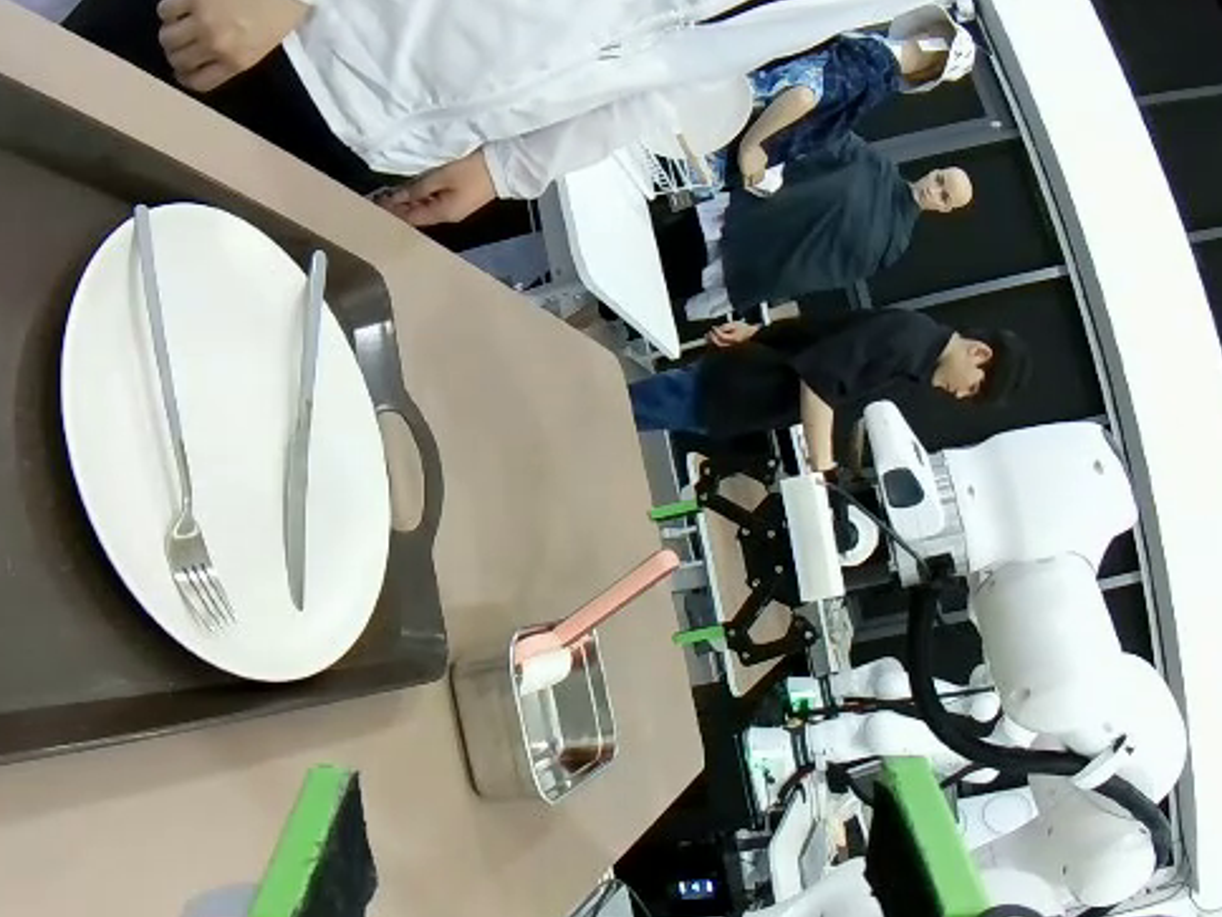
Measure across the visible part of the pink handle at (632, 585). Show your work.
Actual size ≈ 10.6 cm
Edge pixels: (558, 639), (675, 555)
Size in the image = √((675 - 558)² + (639 - 555)²) = 144 px
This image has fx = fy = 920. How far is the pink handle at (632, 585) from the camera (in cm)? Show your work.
Distance = focal length · actual size / size in the image = 920 · 10.6 / 144 = 67.7 cm
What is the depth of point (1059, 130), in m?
3.066
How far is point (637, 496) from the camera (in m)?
1.208
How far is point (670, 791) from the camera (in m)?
1.058
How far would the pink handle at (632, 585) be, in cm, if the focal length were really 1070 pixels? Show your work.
Distance = focal length · actual size / size in the image = 1070 · 10.6 / 144 = 78.8 cm
